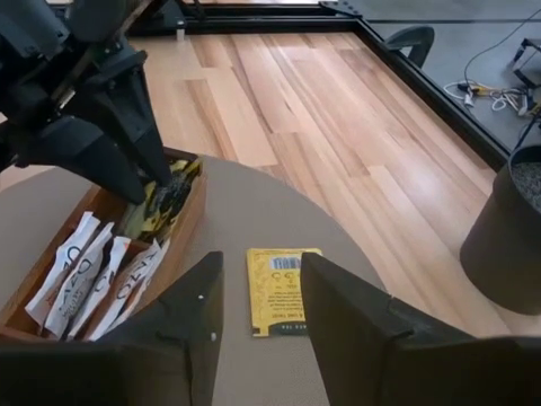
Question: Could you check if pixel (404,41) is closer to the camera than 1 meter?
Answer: yes

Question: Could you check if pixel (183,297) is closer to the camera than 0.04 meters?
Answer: no

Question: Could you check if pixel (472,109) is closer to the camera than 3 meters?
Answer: yes

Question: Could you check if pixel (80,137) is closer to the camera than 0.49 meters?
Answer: yes

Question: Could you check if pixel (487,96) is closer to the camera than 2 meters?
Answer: no

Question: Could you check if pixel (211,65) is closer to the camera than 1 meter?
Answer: yes

